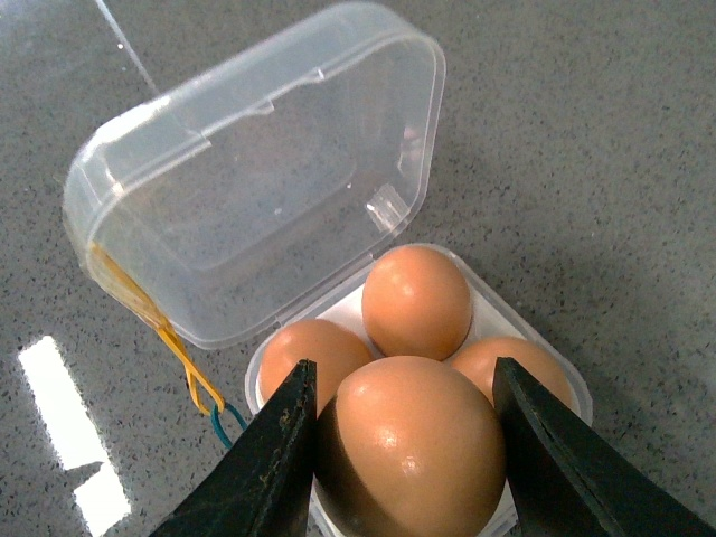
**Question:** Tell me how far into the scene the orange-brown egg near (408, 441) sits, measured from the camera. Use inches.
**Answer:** 3.2 in

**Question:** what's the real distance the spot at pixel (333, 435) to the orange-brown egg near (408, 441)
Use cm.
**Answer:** 1.5 cm

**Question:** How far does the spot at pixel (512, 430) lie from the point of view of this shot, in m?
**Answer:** 0.085 m

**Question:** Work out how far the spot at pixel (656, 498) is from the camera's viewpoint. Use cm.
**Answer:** 6.2 cm

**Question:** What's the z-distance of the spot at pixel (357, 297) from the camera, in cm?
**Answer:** 18.1 cm

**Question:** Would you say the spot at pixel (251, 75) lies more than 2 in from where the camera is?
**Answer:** yes

